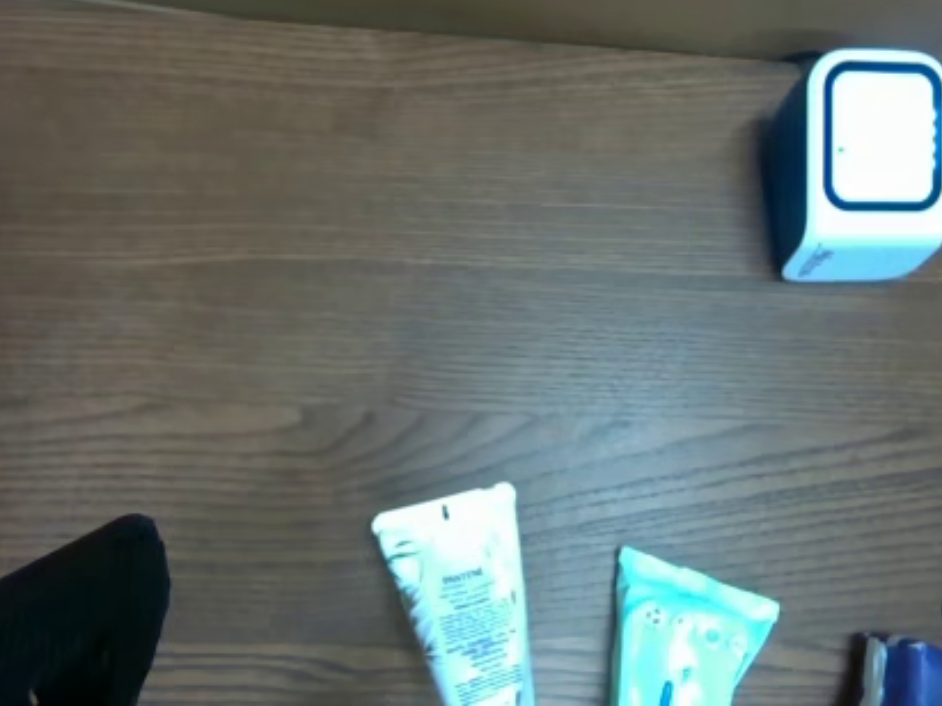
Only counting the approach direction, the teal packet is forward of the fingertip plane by 20.2 cm.
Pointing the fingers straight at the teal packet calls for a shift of 8.0 cm right and 25.3 cm down.
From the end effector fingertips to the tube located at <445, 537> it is 30.7 cm.
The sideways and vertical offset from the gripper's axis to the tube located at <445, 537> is 5.0 cm left and 20.9 cm down.
